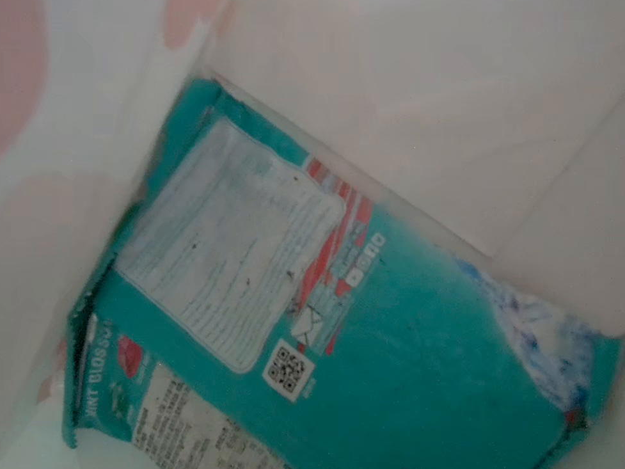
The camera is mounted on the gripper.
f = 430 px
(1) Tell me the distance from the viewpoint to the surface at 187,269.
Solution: 13.4 cm
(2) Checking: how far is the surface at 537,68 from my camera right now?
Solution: 13.7 cm
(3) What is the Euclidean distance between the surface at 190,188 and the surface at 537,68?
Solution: 11.4 cm
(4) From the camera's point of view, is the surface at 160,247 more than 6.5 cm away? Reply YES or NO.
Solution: YES
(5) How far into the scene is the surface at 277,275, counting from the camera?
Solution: 13.1 cm
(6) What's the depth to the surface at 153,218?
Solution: 13.9 cm
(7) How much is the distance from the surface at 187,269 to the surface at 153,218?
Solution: 2.1 cm
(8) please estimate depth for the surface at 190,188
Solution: 14.1 cm
